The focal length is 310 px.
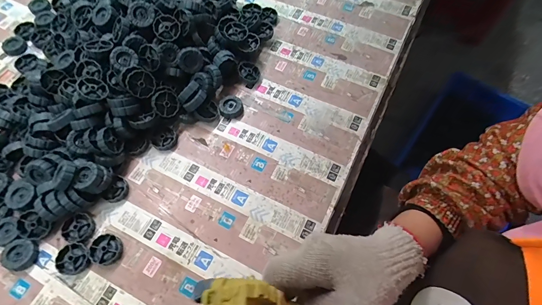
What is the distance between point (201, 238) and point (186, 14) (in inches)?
13.21

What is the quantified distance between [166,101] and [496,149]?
0.43 meters

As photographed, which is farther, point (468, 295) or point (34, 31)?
point (34, 31)

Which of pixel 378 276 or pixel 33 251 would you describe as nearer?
pixel 378 276

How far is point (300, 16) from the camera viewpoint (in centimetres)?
59.8

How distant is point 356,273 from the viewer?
0.899ft

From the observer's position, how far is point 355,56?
0.55 metres

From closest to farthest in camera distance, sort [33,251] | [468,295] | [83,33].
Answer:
[468,295]
[33,251]
[83,33]

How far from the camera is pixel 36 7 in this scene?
61.3 centimetres

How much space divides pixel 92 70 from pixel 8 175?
0.20 metres

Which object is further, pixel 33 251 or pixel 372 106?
pixel 372 106

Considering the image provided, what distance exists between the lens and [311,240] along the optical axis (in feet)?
1.00

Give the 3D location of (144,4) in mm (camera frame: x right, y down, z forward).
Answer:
(-191, -223, 468)

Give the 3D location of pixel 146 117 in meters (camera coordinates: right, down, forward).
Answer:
(-0.187, -0.052, 0.465)

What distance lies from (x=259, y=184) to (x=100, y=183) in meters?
0.22

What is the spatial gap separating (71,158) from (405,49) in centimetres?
58.2

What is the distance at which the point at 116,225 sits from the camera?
429 mm

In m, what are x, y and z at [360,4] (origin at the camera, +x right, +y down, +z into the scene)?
(0.175, -0.288, 0.603)

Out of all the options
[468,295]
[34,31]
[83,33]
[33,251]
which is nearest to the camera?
[468,295]

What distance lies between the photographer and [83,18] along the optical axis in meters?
0.52

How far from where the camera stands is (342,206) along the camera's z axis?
44.9cm

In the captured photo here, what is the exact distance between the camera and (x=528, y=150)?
0.31m

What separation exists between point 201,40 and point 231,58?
5.5 cm
